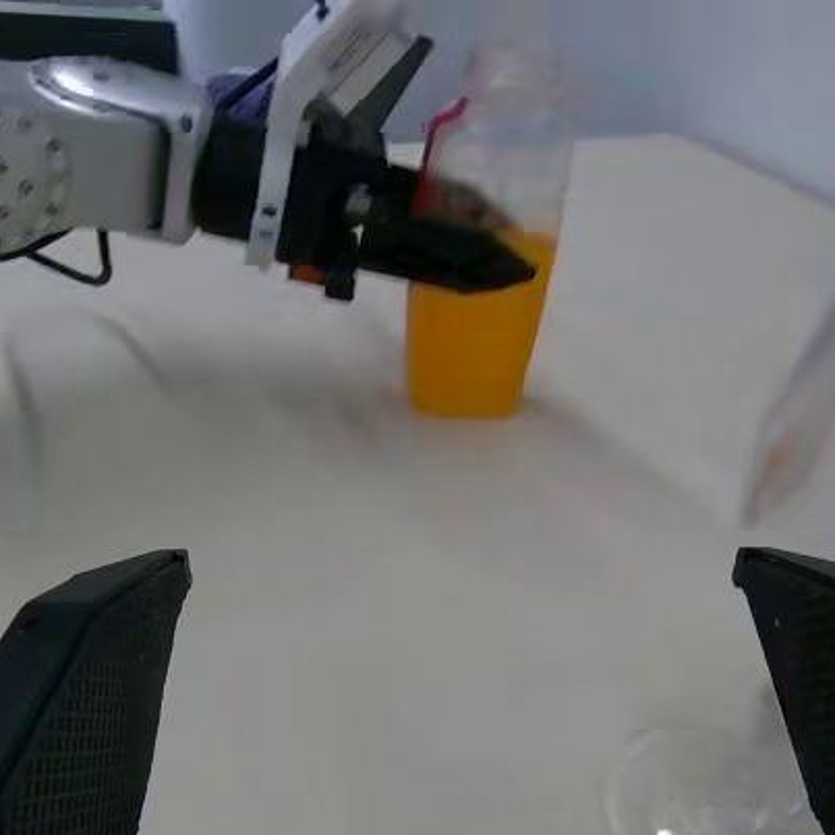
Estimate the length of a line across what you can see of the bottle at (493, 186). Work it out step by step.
True size ≈ 16.0 cm
Endpoints: (455, 417), (517, 47)
Apparent size = √((517 - 455)² + (417 - 47)²) = 375 px
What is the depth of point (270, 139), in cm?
30.0
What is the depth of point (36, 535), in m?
0.311
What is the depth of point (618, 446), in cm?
39.9
